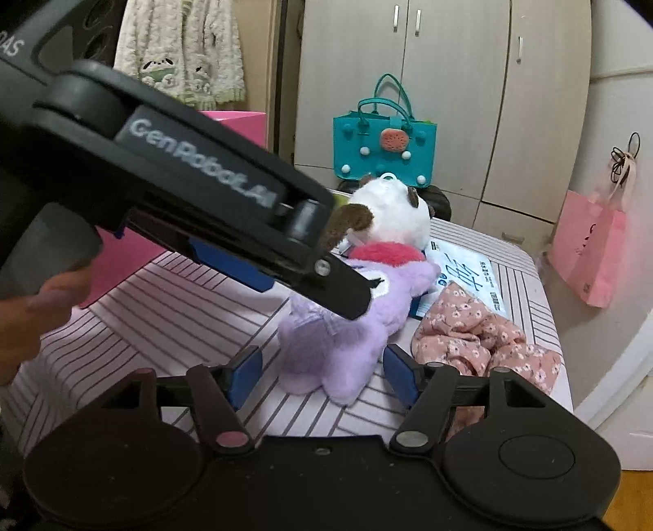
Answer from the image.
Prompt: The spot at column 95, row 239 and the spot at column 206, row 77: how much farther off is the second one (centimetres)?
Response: 75.7 centimeters

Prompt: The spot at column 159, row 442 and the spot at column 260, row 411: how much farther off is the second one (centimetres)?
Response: 8.8 centimeters

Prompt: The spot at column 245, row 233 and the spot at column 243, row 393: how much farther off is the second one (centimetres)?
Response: 4.9 centimeters

